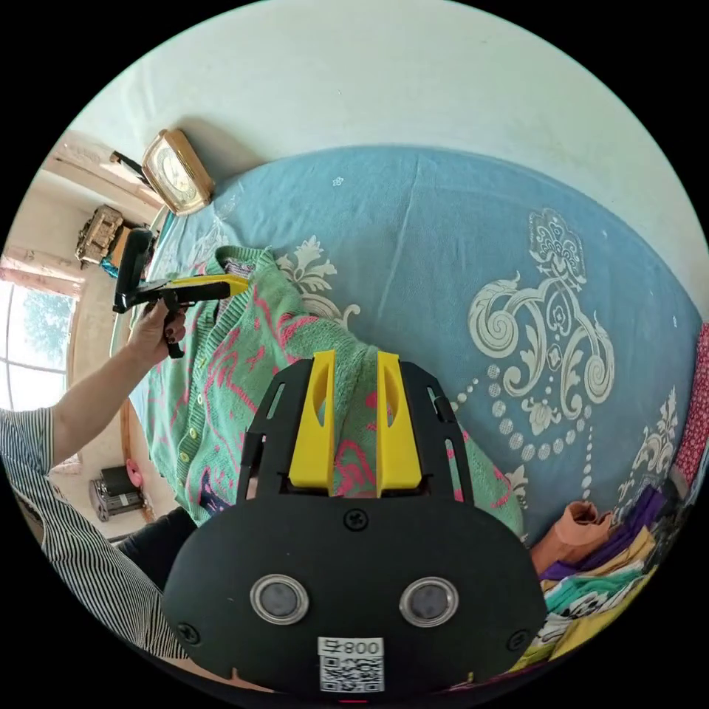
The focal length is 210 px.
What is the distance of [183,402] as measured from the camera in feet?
1.190

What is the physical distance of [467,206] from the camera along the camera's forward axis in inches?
9.04

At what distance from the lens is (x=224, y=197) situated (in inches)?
17.74

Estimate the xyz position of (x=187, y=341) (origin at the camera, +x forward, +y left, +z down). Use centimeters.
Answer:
(37.0, 38.0, -4.1)

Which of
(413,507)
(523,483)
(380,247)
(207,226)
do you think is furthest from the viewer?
(207,226)

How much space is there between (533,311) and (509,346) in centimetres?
5.8

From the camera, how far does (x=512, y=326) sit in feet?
0.674

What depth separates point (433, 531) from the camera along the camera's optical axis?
0.135 ft

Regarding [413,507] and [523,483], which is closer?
[413,507]

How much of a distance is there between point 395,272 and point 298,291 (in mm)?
150

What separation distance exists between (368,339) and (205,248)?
55.8 cm

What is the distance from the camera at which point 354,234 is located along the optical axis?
0.284 m

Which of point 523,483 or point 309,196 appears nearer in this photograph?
point 523,483

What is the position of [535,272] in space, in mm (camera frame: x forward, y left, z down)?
(197, -234, -114)

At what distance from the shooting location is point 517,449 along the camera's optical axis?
0.189m

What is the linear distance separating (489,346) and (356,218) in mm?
269

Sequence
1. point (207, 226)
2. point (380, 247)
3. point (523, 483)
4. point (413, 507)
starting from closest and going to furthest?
point (413, 507) → point (523, 483) → point (380, 247) → point (207, 226)

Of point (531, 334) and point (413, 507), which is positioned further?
point (531, 334)

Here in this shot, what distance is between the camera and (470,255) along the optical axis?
22.7 cm

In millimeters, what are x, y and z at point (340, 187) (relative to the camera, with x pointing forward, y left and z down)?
(301, 31, -314)

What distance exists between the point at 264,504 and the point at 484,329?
0.257 m

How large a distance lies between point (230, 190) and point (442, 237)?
0.660m

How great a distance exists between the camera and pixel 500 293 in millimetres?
213
